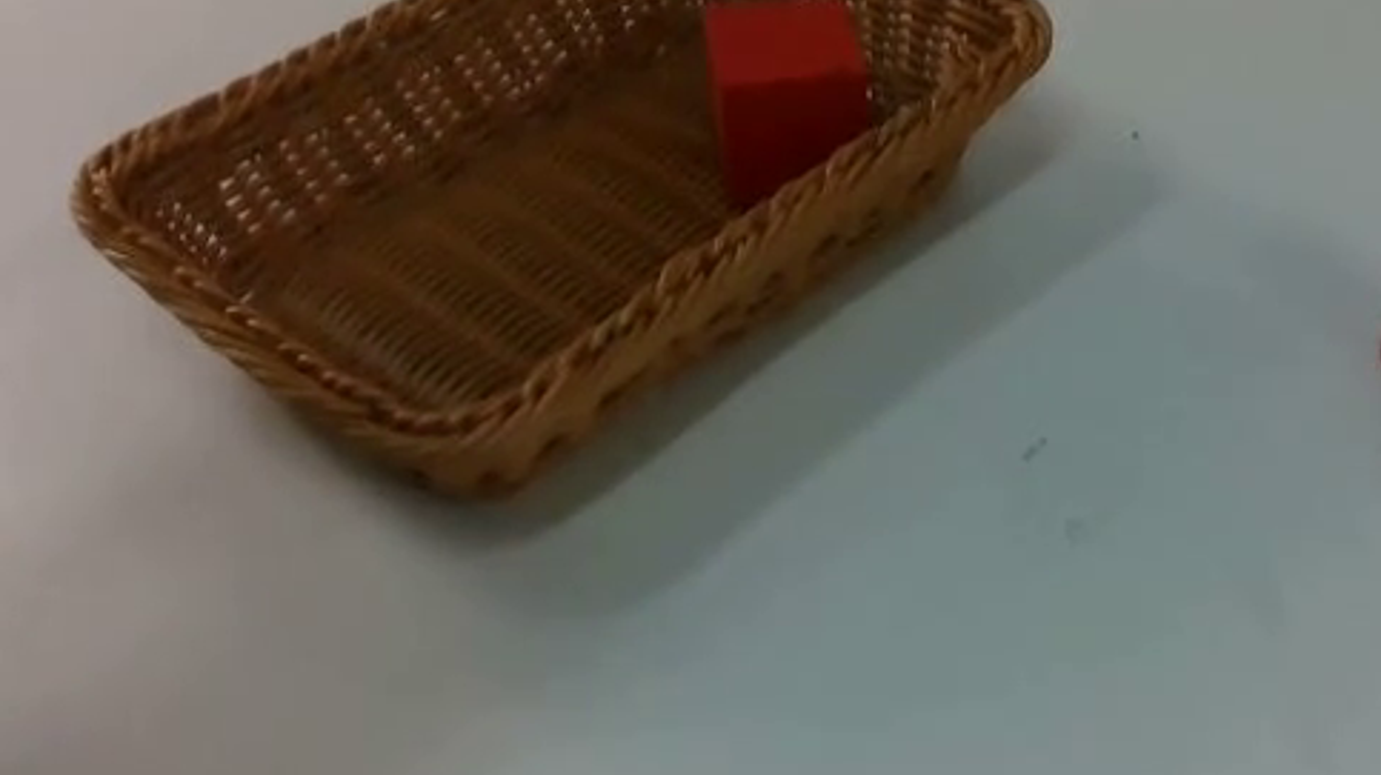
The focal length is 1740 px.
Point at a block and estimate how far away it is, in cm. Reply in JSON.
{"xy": [787, 67], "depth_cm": 57.8}
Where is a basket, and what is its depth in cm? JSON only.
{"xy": [450, 224], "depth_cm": 61.4}
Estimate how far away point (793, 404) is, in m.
0.57
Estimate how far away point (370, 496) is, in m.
0.55
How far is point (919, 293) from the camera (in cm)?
60.7
